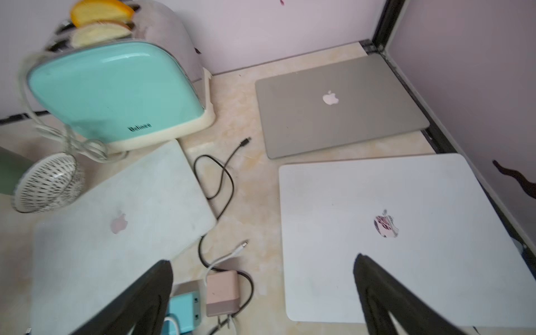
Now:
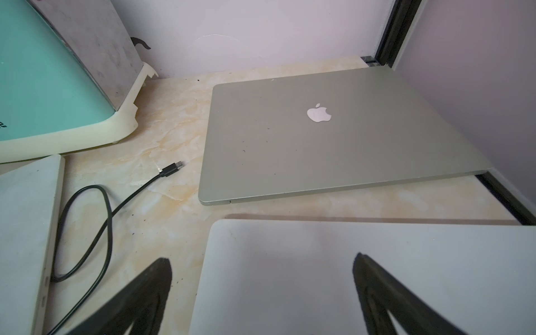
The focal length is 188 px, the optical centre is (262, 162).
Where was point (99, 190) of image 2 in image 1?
[208, 157]
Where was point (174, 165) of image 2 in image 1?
[246, 139]
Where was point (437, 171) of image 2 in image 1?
[399, 130]
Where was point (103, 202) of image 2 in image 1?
[214, 163]
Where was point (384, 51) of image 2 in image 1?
[379, 36]
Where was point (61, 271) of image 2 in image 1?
[209, 195]
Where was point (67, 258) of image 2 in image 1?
[208, 190]
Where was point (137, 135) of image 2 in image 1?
[215, 122]
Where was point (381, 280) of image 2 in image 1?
on the gripper
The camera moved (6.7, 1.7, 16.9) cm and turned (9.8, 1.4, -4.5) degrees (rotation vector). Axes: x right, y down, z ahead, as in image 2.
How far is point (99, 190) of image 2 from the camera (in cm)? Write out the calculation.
In image 1: (208, 157)
Lens distortion: small
Without the rotation = (208, 157) rotated by (-9.8, -1.4, 4.5) degrees = (202, 185)
Shift in x = 202 - 99 = 103 px
Pixels from centre = 202 - 262 = -60 px
Depth = (focal length * move right - pixels from centre * move ahead) / shift = (188 * 6.7 - (-60) * 16.9) / 103 = (1259.6 - (-1014)) / 103 = 2273.6 / 103 = 22.1 cm
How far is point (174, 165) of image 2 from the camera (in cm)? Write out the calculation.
In image 1: (246, 139)
Lens distortion: small
Without the rotation = (246, 139) rotated by (-9.8, -1.4, 4.5) degrees = (242, 170)
Shift in x = 242 - 174 = 68 px
Pixels from centre = 242 - 262 = -20 px
Depth = (focal length * move right - pixels from centre * move ahead) / shift = (188 * 6.7 - (-20) * 16.9) / 68 = (1259.6 - (-338)) / 68 = 1597.6 / 68 = 23.5 cm
